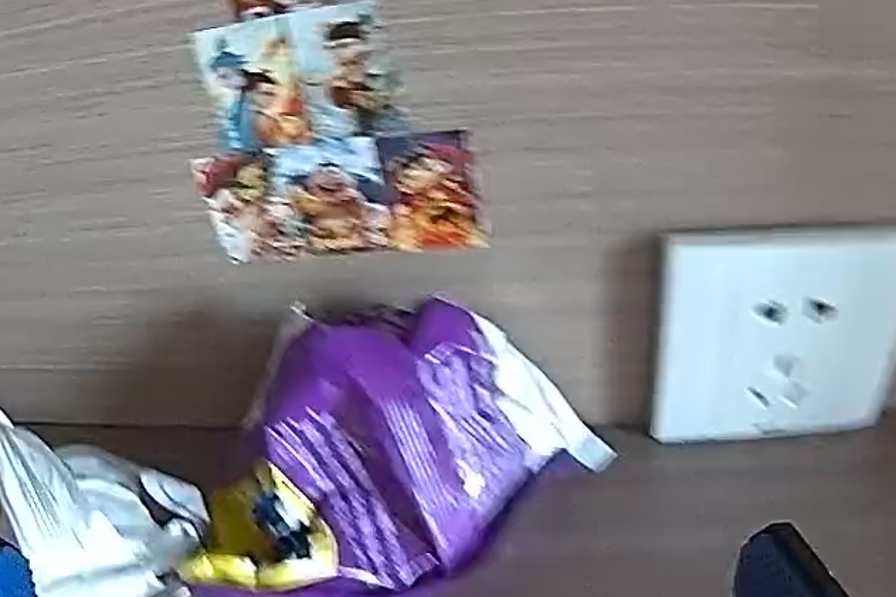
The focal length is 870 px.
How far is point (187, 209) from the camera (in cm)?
27.1
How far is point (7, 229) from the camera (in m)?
0.29
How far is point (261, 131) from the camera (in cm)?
25.0
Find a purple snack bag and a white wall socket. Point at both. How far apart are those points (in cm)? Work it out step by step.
Purple snack bag: at (406, 426), depth ~ 24.2 cm
White wall socket: at (784, 329), depth ~ 25.8 cm
Offset across the image ~ 12.5 cm
Depth offset = 25.8 - 24.2 = 1.6 cm
Total distance = sqrt(offset across the image**2 + depth offset**2) = sqrt(12.5**2 + 1.6**2) = 12.6 cm
